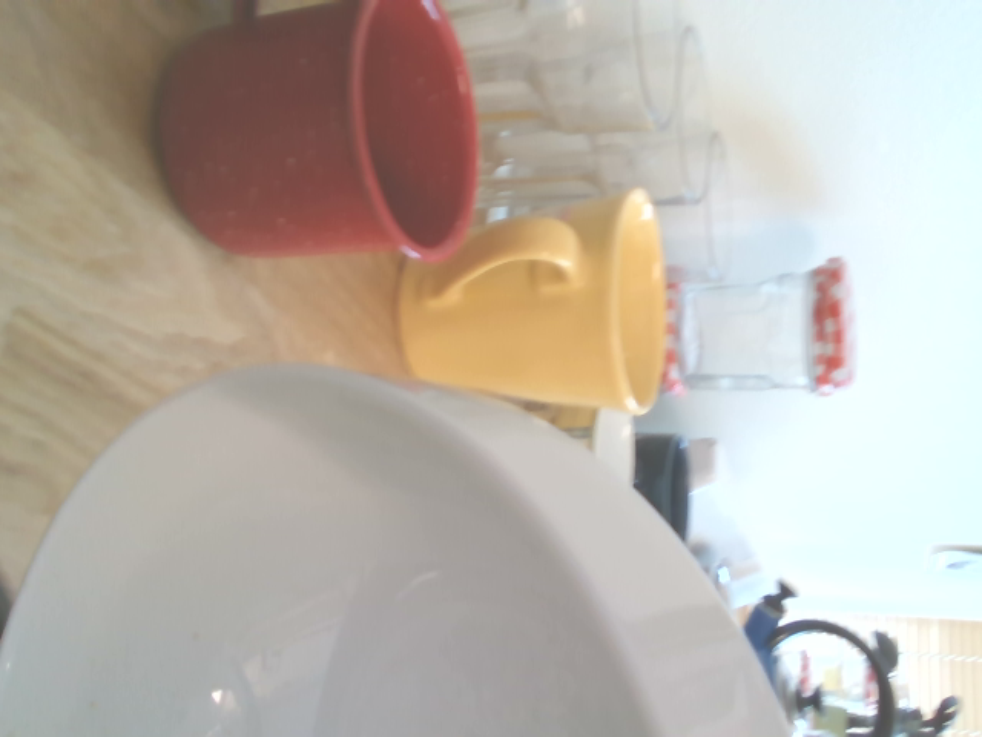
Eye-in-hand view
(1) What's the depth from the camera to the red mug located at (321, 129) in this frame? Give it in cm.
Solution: 27.1 cm.
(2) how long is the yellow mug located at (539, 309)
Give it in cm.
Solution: 13.9 cm.
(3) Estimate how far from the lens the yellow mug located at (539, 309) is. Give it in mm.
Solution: 404 mm.
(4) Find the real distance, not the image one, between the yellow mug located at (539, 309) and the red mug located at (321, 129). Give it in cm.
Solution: 15.7 cm.
